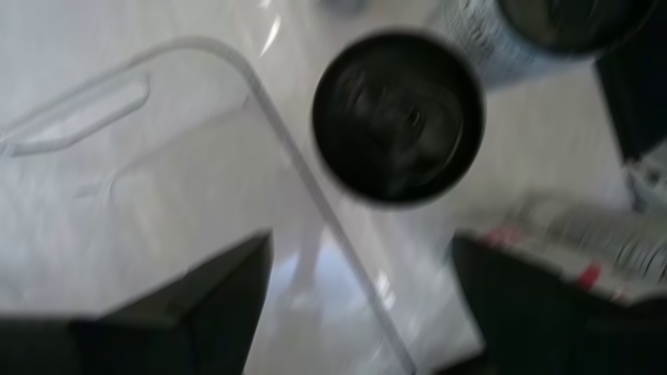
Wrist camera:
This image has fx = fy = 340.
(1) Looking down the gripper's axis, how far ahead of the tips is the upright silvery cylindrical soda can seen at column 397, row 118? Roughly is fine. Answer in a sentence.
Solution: That'd be 1 inch.
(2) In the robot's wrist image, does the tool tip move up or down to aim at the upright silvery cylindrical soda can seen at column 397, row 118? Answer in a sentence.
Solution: Move the hand up.
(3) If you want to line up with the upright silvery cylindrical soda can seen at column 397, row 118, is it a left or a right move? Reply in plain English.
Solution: The upright silvery cylindrical soda can seen at column 397, row 118? right.
